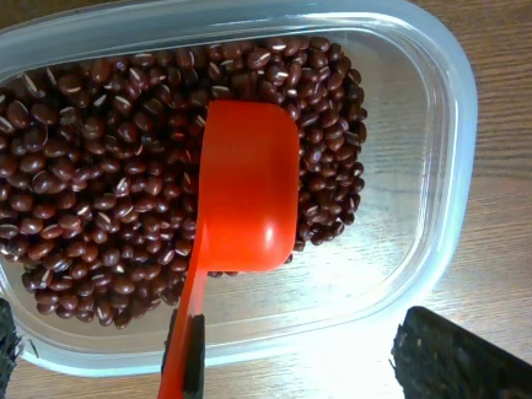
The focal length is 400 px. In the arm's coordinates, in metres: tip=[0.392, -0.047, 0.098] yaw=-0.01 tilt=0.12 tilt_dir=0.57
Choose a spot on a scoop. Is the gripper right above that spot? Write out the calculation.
Scoop: at (248, 173)
Where the gripper would land: (198, 229)
Error right in the image ~ 0.015 m
Error up in the image ~ 0.025 m
Image right, in the arm's axes = (cos(yaw), sin(yaw)) = (cos(-0.01), sin(-0.01)) = (1.000, -0.010)
Image up, in the arm's axes = (-sin(yaw), cos(yaw)) = (0.010, 1.000)
Move = error right * image right + error up * image up = 0.015 * (1.000, -0.010) + 0.025 * (0.010, 1.000) = (0.015, 0.025) m
Target = tip + move = (0.392, -0.047) + (0.015, 0.025) = (0.407, -0.022) m
Distance to move = sqrt(0.015**2 + 0.025**2) = 0.029 m
Lined up (within 0.02 m)? 0.029 >= 0.02, so no
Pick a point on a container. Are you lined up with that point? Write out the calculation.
Container: at (339, 295)
Where the gripper would land: (198, 229)
Error right in the image ~ 0.086 m
Error up in the image ~ -0.079 m
Image right, in the arm's axes = (cos(yaw), sin(yaw)) = (cos(-0.01), sin(-0.01)) = (1.000, -0.010)
Image up, in the arm's axes = (-sin(yaw), cos(yaw)) = (0.010, 1.000)
Move = error right * image right + error up * image up = 0.086 * (1.000, -0.010) + (-0.079) * (0.010, 1.000) = (0.085, -0.080) m
Target = tip + move = (0.392, -0.047) + (0.085, -0.080) = (0.477, -0.127) m
Distance to move = sqrt(0.085**2 + (-0.080)**2) = 0.117 m
Lined up (within 0.02 m)? 0.117 >= 0.02, so no
